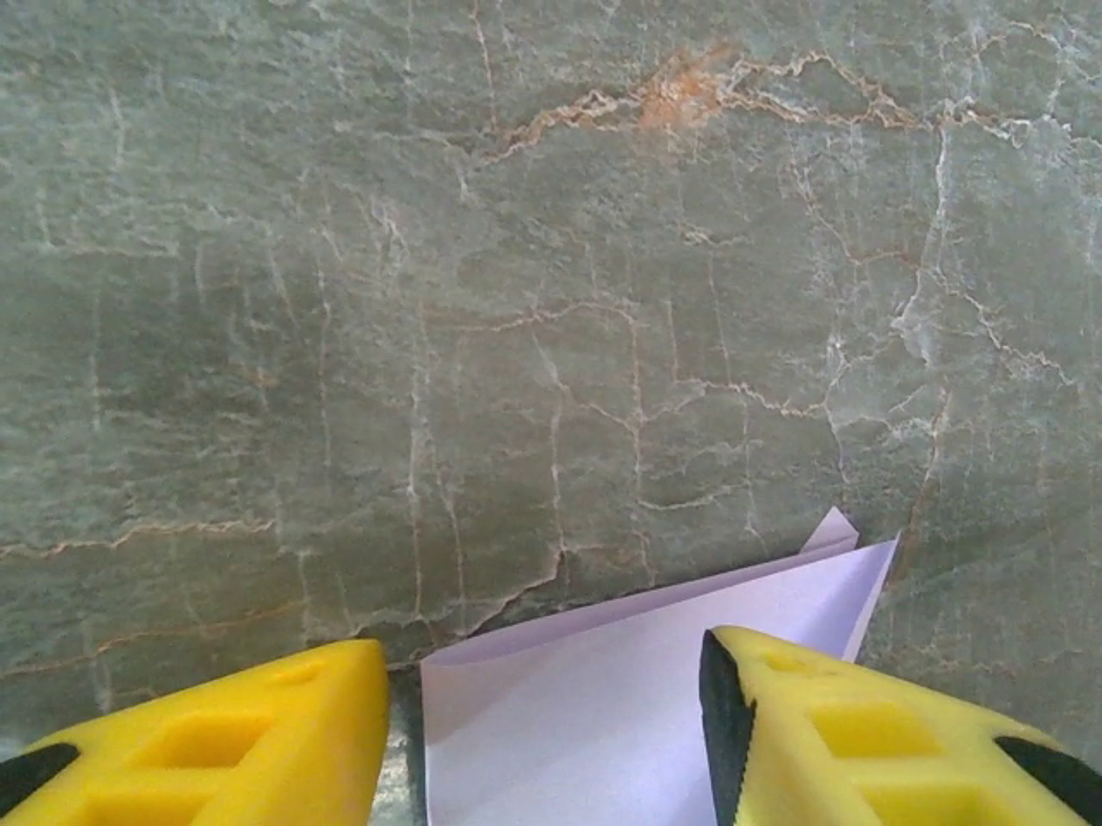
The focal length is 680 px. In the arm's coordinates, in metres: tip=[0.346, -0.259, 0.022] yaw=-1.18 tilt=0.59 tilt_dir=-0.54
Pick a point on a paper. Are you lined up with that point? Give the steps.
Paper: at (563, 715)
Spot straight below the gripper: (522, 640)
Error right in the picture ≈ 0.006 m
Error up in the picture ≈ -0.013 m
Picture right, in the arm's axes = (cos(yaw), sin(yaw)) = (cos(-1.18), sin(-1.18)) = (0.381, -0.925)
Picture up, in the arm's axes = (-sin(yaw), cos(yaw)) = (0.925, 0.381)
Move = error right × picture right + error up × picture up = 0.006 × (0.381, -0.925) + (-0.013) × (0.925, 0.381) = (-0.010, -0.011) m
Goal = tip + move = (0.346, -0.259) + (-0.010, -0.011) = (0.336, -0.270) m
Length of the move = √((-0.010)² + (-0.011)²) = 0.015 m
Lined up (within 0.02 m)? 0.015 < 0.02, so yes
